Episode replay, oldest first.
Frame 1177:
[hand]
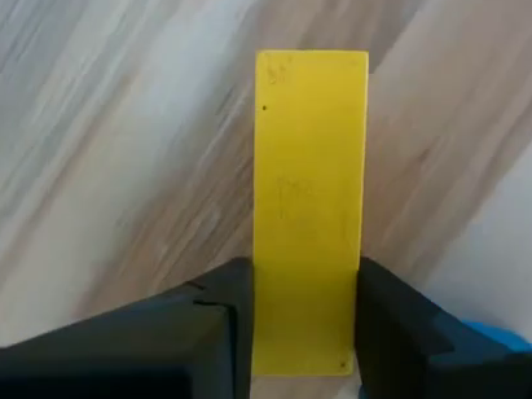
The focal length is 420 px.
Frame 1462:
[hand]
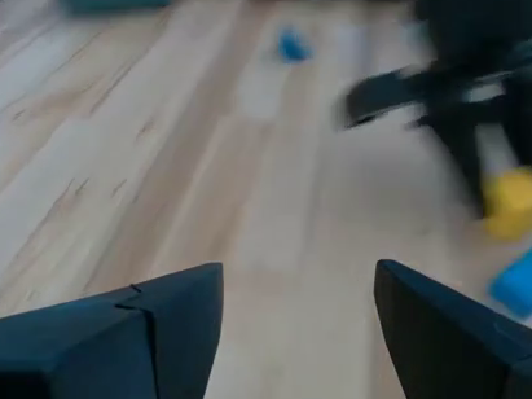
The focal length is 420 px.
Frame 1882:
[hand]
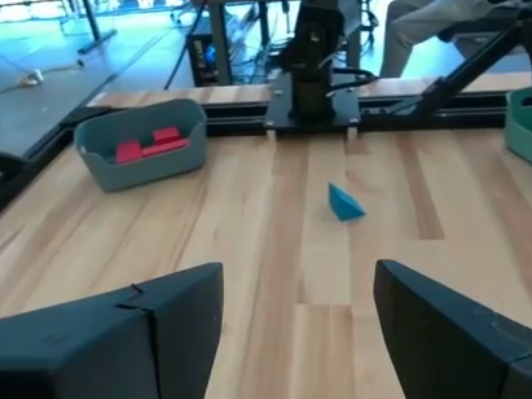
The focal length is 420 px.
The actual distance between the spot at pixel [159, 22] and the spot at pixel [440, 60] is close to 3.211 metres.
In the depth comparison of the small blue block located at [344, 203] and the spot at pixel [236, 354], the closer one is the spot at pixel [236, 354].
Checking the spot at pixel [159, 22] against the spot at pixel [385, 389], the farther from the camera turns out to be the spot at pixel [159, 22].
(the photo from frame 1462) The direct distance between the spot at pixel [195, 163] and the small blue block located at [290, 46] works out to 0.192 metres.
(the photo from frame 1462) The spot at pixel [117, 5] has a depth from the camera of 0.510 metres.
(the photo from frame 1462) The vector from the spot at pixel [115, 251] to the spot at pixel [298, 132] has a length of 0.176 metres.
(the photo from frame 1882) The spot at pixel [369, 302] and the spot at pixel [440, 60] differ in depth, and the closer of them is the spot at pixel [369, 302].
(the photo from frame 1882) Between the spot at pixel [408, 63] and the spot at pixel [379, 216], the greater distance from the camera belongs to the spot at pixel [408, 63].
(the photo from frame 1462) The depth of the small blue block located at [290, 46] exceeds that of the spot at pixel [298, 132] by 0.086 metres.
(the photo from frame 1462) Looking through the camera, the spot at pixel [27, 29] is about 0.485 metres away.
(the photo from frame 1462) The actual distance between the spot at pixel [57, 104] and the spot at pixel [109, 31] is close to 0.150 metres.
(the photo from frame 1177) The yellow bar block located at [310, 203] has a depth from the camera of 0.092 metres.
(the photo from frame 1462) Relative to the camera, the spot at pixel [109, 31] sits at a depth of 0.484 metres.
